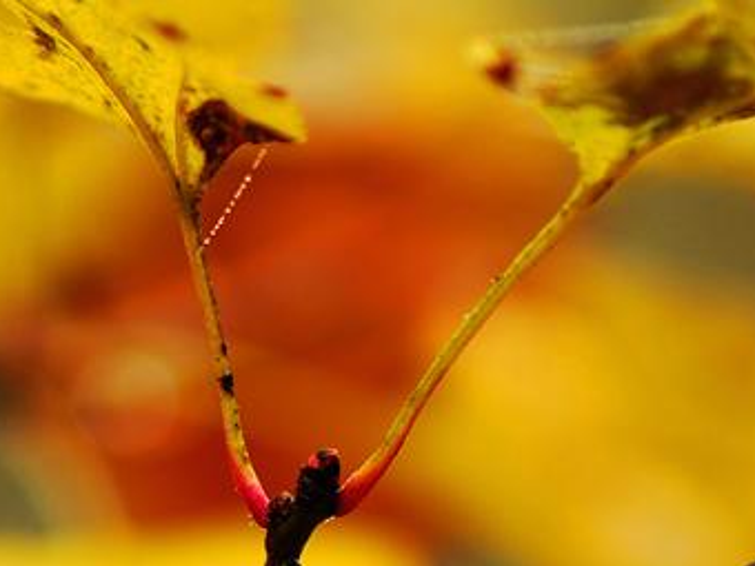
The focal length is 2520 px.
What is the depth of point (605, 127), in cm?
9.3
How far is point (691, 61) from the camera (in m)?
0.090
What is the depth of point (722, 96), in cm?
9.1
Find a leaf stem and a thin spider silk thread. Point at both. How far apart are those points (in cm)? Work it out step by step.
Leaf stem: pixel (458, 347), depth ~ 9.1 cm
Thin spider silk thread: pixel (236, 196), depth ~ 10.8 cm
Difference in the image plane ~ 1.2 cm
Depth difference = 10.8 - 9.1 = 1.7 cm
Straight-line distance = sqrt(difference in the image plane**2 + depth difference**2) = sqrt(1.2**2 + 1.7**2) = 2.1 cm
